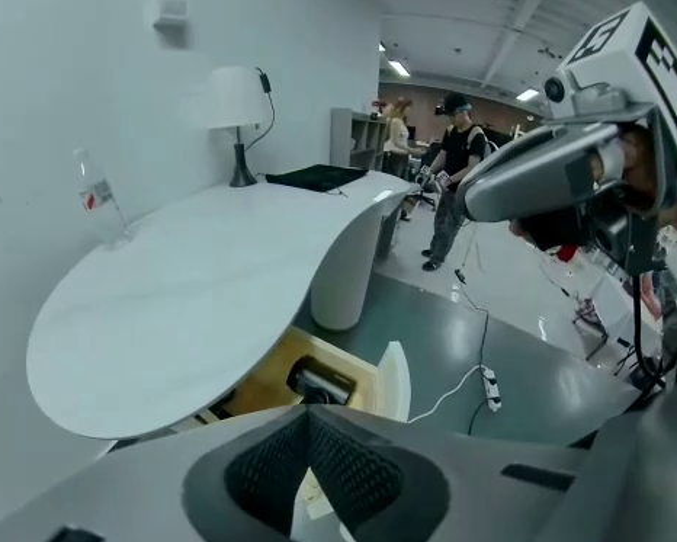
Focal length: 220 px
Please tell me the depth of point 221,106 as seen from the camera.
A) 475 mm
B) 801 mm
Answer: A)
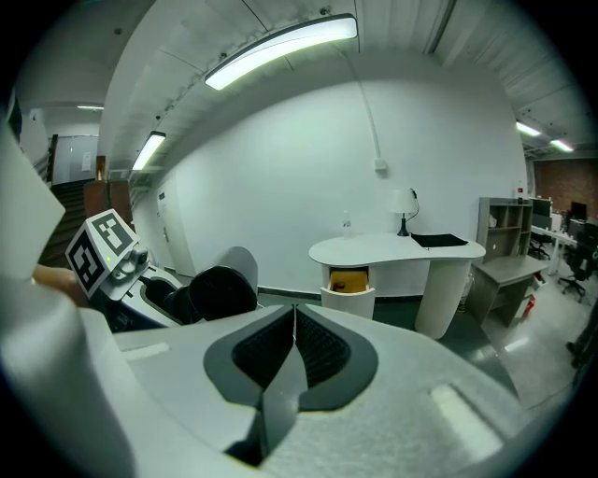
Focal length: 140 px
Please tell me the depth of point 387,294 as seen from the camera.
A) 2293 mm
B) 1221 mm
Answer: B)
